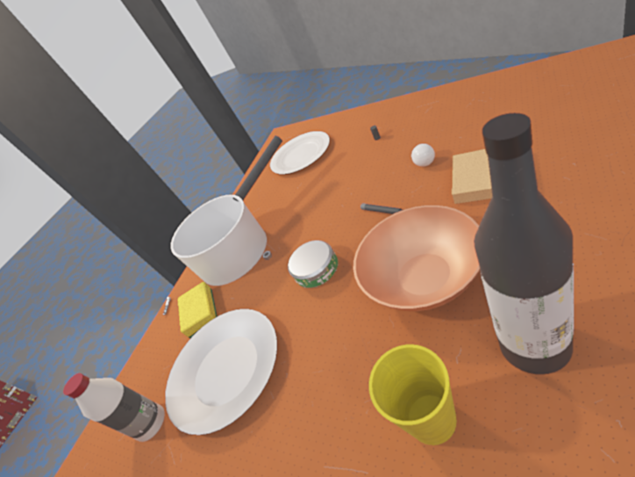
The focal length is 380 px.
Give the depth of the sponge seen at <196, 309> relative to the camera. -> Approx. 708 millimeters
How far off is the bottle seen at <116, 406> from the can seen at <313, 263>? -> Approx. 352 millimeters
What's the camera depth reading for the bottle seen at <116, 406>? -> Approx. 540 millimeters
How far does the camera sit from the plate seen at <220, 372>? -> Approx. 613 millimeters
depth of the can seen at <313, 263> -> Approx. 643 millimeters
